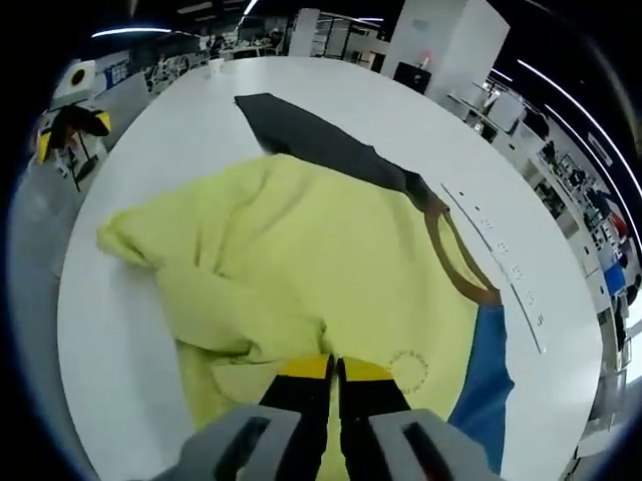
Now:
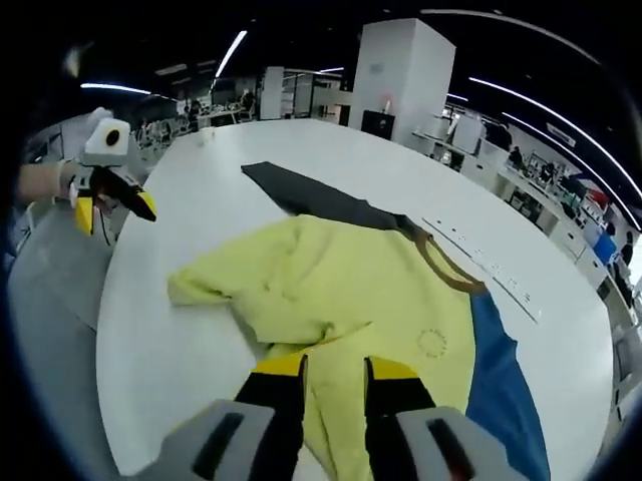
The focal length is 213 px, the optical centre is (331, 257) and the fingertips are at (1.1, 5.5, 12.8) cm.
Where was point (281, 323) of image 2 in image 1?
[200, 314]
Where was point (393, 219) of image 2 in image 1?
[402, 177]
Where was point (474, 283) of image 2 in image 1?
[489, 289]
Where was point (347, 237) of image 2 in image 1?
[330, 190]
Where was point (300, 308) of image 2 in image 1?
[233, 292]
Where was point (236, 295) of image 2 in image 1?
[159, 263]
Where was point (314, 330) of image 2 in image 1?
[238, 331]
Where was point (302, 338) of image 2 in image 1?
[223, 342]
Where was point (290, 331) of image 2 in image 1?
[209, 328]
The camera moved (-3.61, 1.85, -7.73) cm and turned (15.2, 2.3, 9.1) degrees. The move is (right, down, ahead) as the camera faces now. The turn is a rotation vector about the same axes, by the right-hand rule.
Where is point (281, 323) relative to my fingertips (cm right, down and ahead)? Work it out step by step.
Match in image 1: (200, 314)
Lens distortion: too large to triangulate
Depth ≈ 17.5 cm
Right of the camera ≈ -4.4 cm
Down from the camera ≈ 5.8 cm
From the fingertips = (right, down, depth) − fingertips = (-4.4, 5.8, 17.5) − (1.1, 5.5, 12.8) = (-5.5, 0.3, 4.7) cm
Between the fingers? no
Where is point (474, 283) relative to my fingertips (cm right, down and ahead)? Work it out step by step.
Match in image 1: (489, 289)
Lens distortion: too large to triangulate
Depth ≈ 25.8 cm
Right of the camera ≈ 20.9 cm
Down from the camera ≈ 3.8 cm
From the fingertips = (right, down, depth) − fingertips = (20.9, 3.8, 25.8) − (1.1, 5.5, 12.8) = (19.8, -1.7, 13.0) cm
Between the fingers? no
